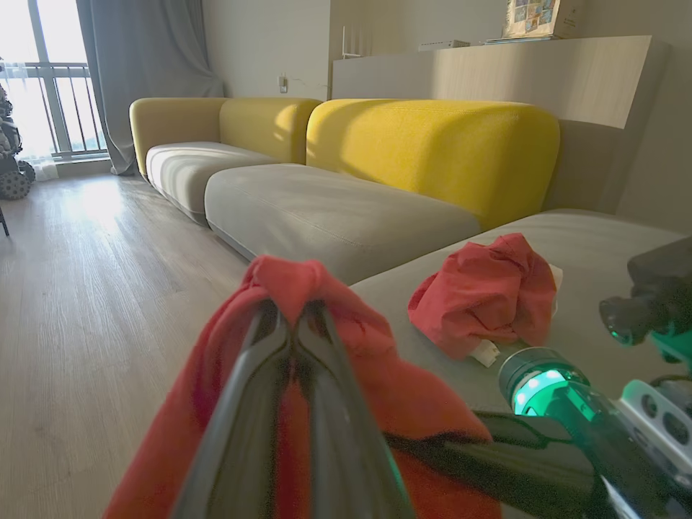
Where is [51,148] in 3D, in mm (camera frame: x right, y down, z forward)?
(-2681, -1018, 2852)

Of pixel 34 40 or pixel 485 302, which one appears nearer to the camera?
pixel 485 302

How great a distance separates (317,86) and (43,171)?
251.5 cm

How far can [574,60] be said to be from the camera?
1181 mm

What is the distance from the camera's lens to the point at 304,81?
7.278ft

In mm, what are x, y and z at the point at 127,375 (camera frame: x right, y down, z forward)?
(-573, 307, 872)

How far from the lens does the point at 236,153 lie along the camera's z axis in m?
1.960

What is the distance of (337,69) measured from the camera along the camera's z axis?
1981mm

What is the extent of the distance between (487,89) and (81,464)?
5.541 ft

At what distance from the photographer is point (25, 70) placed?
2.552 m

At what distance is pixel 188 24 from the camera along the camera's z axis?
3.013 m

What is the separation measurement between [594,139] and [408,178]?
0.597m

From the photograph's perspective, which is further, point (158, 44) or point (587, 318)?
point (158, 44)

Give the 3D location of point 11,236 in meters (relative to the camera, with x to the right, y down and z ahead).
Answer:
(-1.777, -0.118, 1.645)

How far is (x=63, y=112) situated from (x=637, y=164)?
4.025m

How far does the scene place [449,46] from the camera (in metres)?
1.620

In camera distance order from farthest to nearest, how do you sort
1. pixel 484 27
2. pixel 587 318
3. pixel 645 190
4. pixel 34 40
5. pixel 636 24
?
pixel 34 40 > pixel 484 27 > pixel 645 190 > pixel 636 24 > pixel 587 318

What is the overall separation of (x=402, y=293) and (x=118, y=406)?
2.330 feet

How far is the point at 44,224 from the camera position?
1.820 m

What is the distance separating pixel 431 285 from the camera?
1.740ft

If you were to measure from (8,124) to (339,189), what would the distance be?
8.885ft

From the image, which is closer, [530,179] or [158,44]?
[530,179]

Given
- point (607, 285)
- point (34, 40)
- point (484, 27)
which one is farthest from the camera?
point (34, 40)
